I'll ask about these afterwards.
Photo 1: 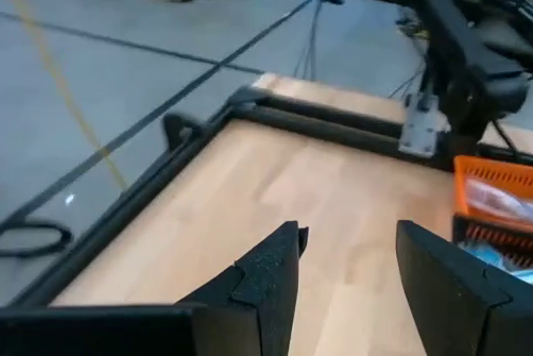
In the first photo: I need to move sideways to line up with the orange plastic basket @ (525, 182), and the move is 26cm right.
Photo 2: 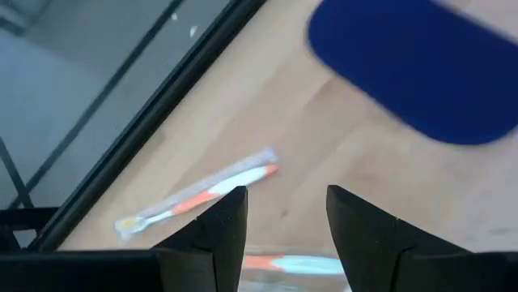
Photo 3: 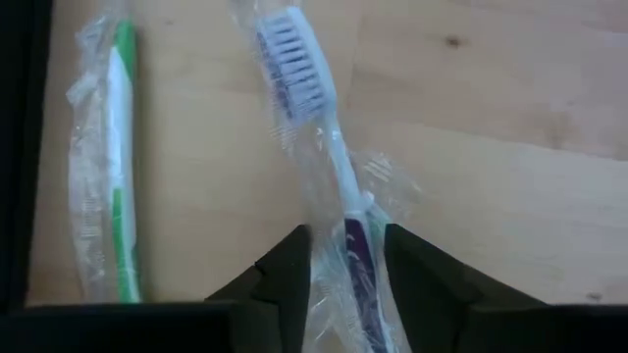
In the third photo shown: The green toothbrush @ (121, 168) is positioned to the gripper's left.
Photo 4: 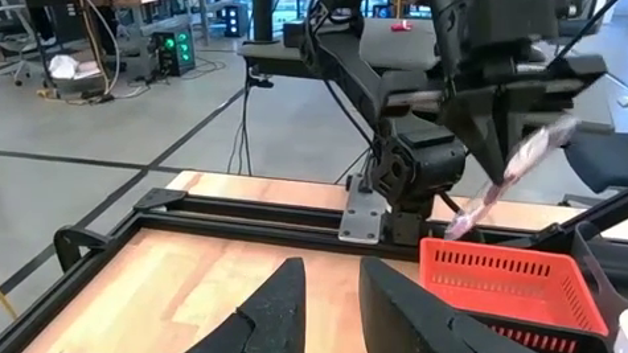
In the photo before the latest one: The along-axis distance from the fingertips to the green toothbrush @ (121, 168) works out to 1cm.
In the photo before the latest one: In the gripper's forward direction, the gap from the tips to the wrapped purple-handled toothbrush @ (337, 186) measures 1cm.
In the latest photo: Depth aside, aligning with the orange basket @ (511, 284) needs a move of 23cm right and 19cm down.
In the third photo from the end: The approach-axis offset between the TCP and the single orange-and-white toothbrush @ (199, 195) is 13cm.
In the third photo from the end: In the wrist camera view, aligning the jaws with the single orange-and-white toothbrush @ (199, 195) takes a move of 7cm left and 8cm down.
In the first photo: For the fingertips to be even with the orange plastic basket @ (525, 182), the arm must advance 31cm.
